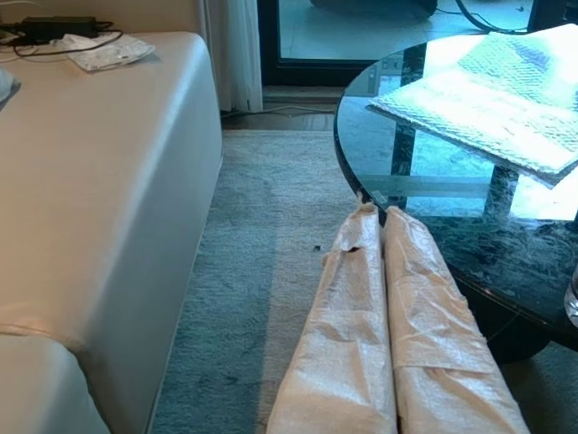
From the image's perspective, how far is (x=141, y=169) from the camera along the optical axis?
72.7 cm

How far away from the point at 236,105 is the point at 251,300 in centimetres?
90.5

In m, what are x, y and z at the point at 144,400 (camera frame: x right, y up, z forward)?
(-0.177, -0.227, 0.665)

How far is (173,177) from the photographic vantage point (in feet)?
2.72

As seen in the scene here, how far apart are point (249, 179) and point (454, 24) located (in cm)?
155.6

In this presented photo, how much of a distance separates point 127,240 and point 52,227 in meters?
0.08

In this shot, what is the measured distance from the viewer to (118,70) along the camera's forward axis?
0.95 metres

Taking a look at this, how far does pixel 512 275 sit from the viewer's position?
515 millimetres

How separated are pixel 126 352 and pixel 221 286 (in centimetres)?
56.3

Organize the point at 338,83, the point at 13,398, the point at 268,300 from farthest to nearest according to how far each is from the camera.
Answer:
the point at 338,83 > the point at 268,300 > the point at 13,398

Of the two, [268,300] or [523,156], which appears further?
[268,300]

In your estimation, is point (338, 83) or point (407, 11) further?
point (407, 11)

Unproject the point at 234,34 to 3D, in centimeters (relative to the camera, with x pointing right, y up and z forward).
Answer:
(-16.1, 54.8, 170.2)

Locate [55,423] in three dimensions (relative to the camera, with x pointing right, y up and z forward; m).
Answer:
(-0.193, -0.172, 0.451)

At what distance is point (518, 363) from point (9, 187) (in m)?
0.87

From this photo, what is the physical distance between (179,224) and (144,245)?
17.3cm

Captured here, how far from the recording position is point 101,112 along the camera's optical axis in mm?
831

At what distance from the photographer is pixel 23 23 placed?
106.8cm

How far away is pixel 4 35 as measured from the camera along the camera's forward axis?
105.8cm

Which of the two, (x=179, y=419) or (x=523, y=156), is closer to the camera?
(x=523, y=156)

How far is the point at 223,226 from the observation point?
133.6 centimetres

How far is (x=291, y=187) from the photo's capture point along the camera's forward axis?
4.825 feet

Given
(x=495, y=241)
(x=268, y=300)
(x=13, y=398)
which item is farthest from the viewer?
(x=268, y=300)
